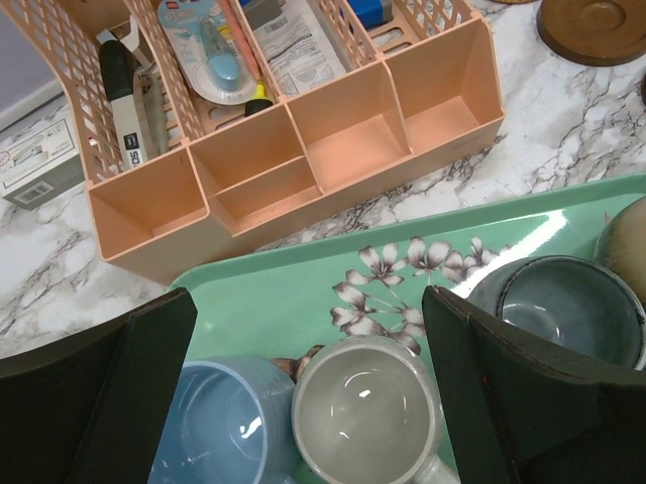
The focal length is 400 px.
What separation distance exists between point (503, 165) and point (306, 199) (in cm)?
17.7

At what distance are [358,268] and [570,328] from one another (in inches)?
6.30

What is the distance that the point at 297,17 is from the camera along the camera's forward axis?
16.10 inches

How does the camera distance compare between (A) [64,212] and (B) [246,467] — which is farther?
(A) [64,212]

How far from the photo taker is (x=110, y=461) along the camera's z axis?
9.2 cm

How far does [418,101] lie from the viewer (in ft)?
1.173

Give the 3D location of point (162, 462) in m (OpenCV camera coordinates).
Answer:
(-0.111, 0.145, 0.263)

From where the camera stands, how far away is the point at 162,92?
0.418 m

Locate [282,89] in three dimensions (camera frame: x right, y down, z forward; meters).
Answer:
(-0.044, -0.156, 0.388)

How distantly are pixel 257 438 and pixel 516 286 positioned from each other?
221 mm

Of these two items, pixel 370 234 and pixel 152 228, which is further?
pixel 152 228

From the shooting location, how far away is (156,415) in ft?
0.382

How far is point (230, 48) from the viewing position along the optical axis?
39.5 centimetres

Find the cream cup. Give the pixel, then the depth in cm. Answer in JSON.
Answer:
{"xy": [365, 408], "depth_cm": 29.2}

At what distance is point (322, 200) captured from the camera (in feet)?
1.059

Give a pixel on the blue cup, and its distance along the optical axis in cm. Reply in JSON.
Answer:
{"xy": [217, 425], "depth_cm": 30.8}

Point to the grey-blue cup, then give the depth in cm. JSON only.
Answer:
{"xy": [570, 304], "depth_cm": 26.8}

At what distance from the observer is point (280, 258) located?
33.8cm

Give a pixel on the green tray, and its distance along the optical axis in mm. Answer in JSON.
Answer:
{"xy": [263, 304], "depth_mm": 334}

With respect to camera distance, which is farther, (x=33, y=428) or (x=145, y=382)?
(x=145, y=382)

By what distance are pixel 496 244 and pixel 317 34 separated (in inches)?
10.52

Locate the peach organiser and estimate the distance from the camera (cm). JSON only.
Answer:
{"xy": [333, 132], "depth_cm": 34.8}
